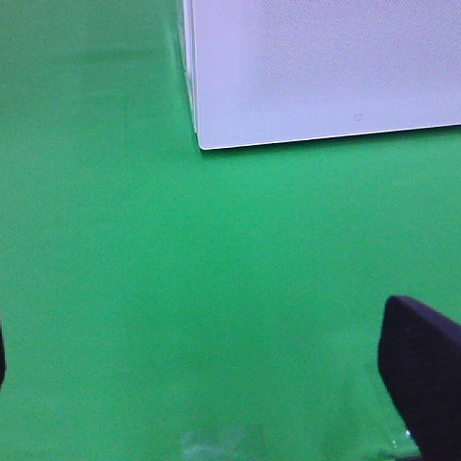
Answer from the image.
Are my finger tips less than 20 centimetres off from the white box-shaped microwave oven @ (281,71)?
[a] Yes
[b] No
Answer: [b]
